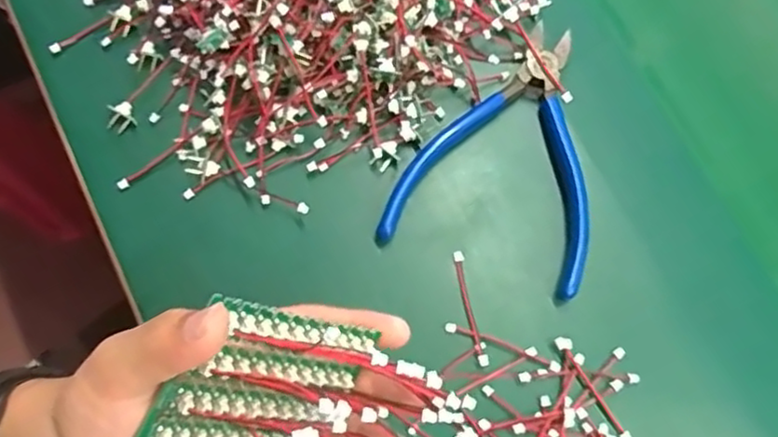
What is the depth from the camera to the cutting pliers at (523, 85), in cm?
34.8
